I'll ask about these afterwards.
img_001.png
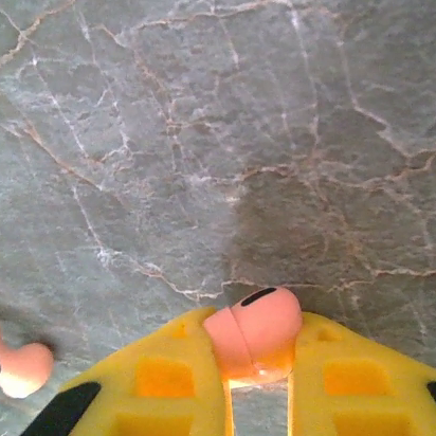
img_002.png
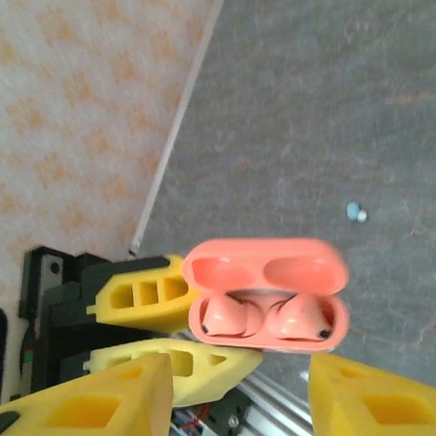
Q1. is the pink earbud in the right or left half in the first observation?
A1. left

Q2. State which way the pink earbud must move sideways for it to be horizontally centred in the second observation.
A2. left

